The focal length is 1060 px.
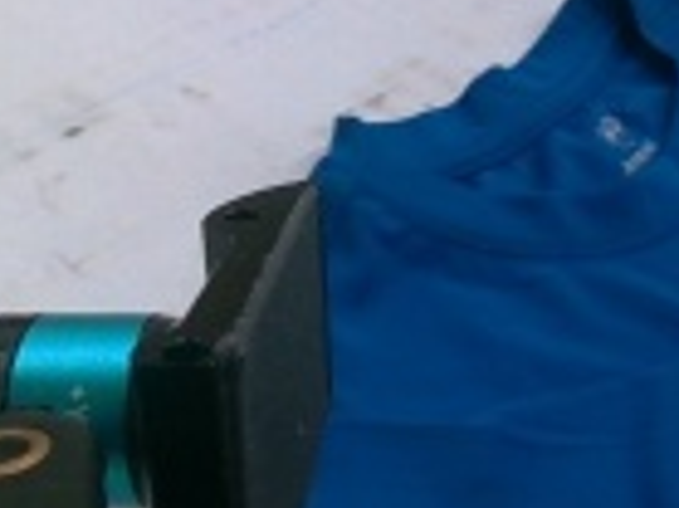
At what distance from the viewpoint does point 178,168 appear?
0.247 m

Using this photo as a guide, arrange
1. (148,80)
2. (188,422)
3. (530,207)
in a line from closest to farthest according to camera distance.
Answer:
1. (188,422)
2. (530,207)
3. (148,80)

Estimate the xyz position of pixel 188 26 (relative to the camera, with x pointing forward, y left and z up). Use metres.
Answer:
(0.287, 0.039, 0.060)

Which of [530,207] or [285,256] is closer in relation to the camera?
[285,256]

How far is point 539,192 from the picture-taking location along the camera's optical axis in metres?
0.252

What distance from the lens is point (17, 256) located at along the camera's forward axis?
22.1 cm

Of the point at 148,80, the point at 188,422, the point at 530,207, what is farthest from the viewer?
the point at 148,80

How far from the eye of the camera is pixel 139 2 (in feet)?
0.952

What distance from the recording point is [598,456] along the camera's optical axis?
0.204 m

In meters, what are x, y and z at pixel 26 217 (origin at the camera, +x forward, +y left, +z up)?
(0.228, 0.064, 0.008)

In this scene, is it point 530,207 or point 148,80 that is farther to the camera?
point 148,80

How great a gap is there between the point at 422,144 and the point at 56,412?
0.194 meters

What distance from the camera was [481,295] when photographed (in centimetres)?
23.0

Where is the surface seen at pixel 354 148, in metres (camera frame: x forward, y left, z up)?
(0.241, -0.004, 0.024)

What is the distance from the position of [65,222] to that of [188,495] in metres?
0.158

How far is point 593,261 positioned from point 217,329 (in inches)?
6.89

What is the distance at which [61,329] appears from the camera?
0.087m

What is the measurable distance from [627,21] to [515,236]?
0.114m

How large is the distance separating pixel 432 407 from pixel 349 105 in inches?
3.83

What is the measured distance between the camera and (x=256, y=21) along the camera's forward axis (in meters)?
0.294

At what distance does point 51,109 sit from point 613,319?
0.137 meters

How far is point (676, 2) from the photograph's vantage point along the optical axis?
31.9 cm
